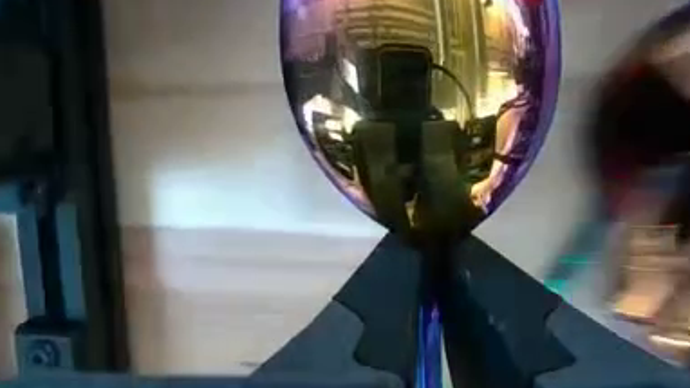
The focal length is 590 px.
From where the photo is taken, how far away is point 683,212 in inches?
6.86

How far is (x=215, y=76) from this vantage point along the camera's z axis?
196mm

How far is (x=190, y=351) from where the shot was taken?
21.9 centimetres

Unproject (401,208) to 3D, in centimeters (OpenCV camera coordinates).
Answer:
(0.9, 0.2, 9.3)

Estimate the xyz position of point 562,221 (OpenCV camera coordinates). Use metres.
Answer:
(0.069, 0.008, 0.183)

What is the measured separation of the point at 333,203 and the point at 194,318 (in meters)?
0.068

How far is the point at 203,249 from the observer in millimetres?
210

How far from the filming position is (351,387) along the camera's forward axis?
0.035 m

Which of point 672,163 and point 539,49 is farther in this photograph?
point 672,163

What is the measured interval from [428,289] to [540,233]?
0.105 m

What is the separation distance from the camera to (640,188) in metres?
0.175

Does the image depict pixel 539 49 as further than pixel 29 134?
No

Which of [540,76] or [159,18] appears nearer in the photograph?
[540,76]

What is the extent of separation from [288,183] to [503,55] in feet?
0.400

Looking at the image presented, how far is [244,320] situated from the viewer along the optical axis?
212 millimetres

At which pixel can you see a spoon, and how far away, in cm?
[419, 26], 8.5 cm

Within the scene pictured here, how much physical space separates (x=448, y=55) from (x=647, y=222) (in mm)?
124

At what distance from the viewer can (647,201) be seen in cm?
17.6
